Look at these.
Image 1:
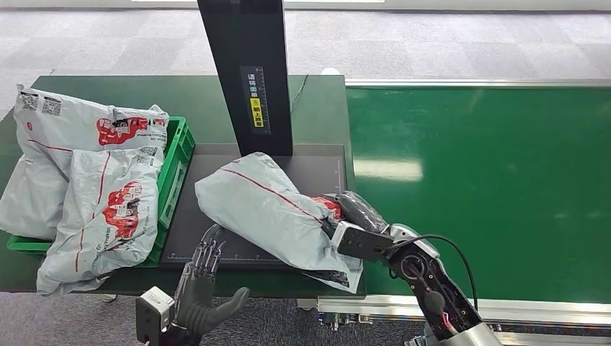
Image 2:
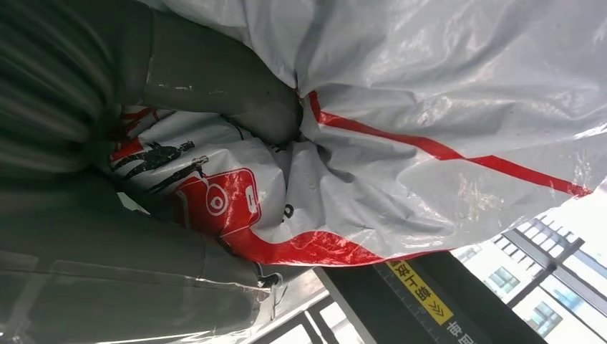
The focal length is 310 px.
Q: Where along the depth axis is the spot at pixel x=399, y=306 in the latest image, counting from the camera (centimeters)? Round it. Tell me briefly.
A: 34 cm or so.
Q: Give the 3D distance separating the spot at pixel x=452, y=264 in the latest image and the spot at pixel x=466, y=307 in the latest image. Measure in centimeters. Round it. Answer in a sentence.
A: That's roughly 5 cm.
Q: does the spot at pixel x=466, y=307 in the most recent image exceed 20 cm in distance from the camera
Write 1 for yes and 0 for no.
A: 1
